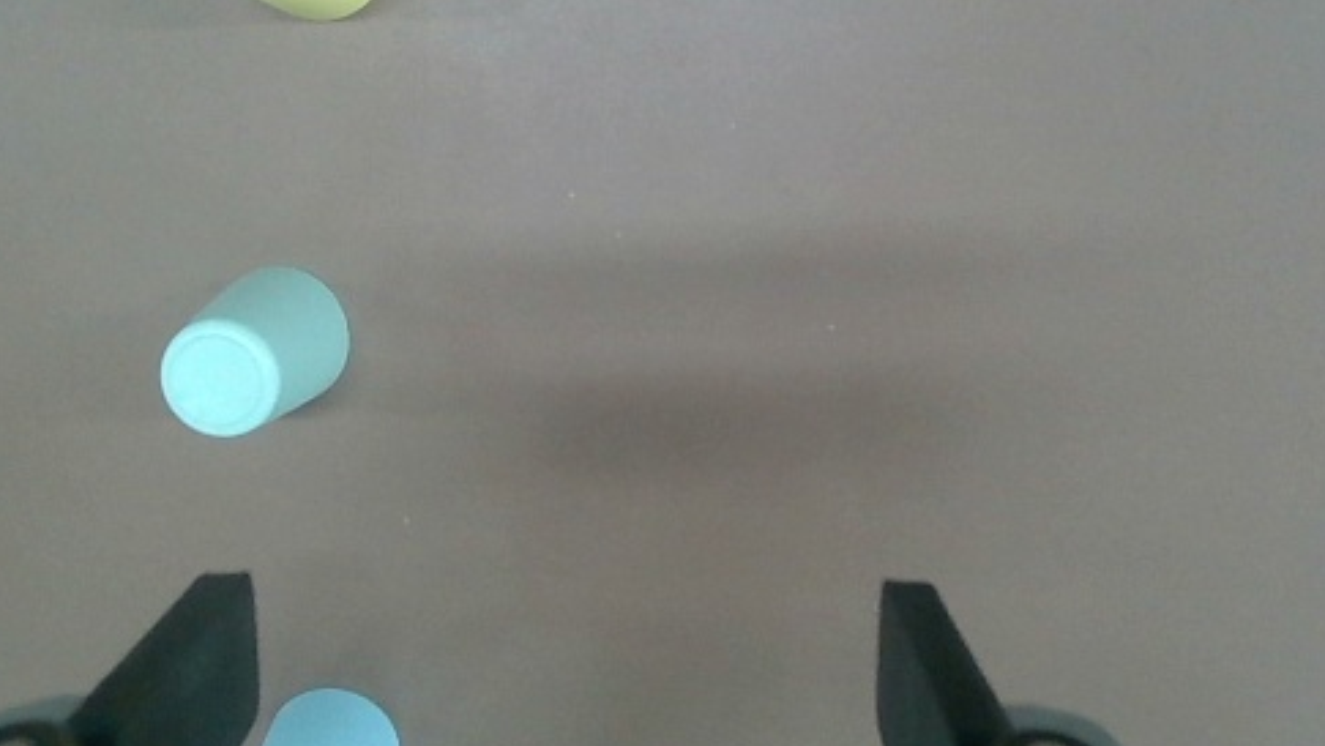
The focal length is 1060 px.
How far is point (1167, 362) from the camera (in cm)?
56.5
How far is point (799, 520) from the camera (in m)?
0.580
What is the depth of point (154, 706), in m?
0.118
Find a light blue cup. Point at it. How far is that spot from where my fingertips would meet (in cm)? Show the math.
Where the fingertips would meet: pixel (579, 605), depth ≈ 16.4 cm
Light blue cup: pixel (269, 345), depth ≈ 49.0 cm
Ahead = object depth - fingertip depth = 49.0 - 16.4 = 32.6 cm
Right of the fingertips ≈ -16.5 cm
Down from the fingertips ≈ -0.1 cm
Straight-line distance = sqrt(ahead^2 + right^2 + down^2) = sqrt(32.6^2 + (-16.5)^2 + (-0.1)^2) = 36.5 cm
